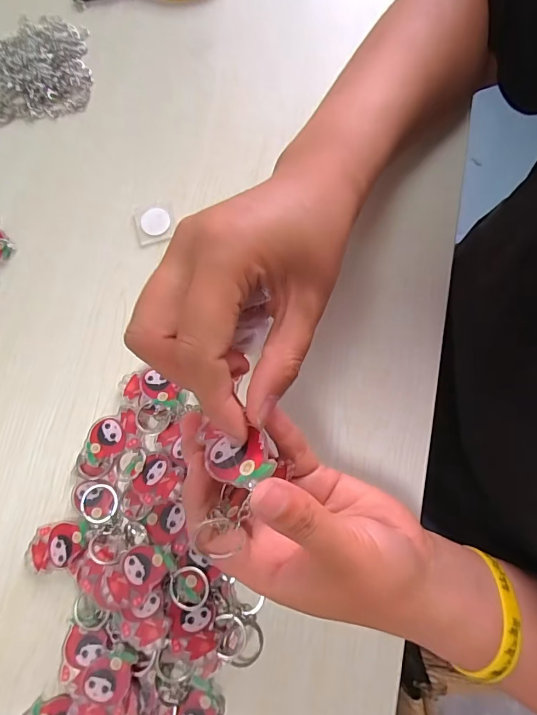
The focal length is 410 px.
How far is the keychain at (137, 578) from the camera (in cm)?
24.8
